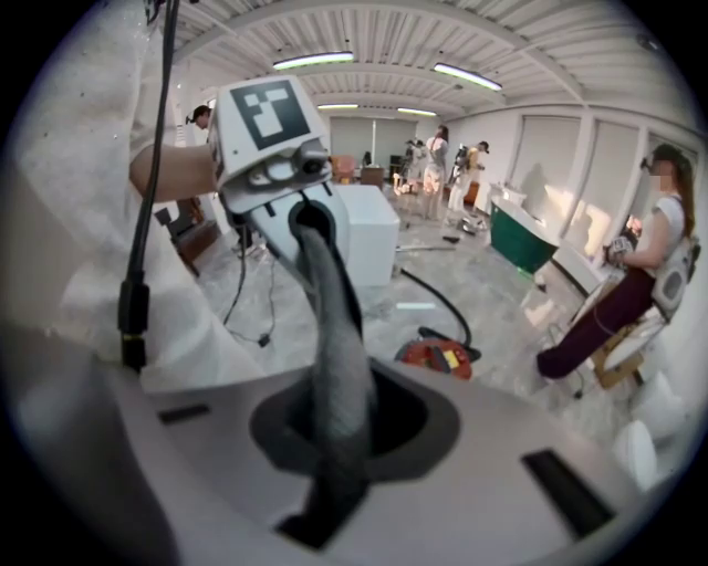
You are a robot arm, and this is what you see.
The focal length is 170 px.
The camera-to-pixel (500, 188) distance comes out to 2.69 metres.
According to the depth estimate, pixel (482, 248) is 2.05 metres from the camera.
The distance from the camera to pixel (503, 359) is 0.87 metres.
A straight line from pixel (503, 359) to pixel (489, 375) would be 0.19 metres long.
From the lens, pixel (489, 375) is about 0.81 metres away.
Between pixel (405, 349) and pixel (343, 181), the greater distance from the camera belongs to pixel (343, 181).
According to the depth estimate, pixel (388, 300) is 1.33 metres from the camera.
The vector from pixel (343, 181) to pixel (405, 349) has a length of 5.59 metres.
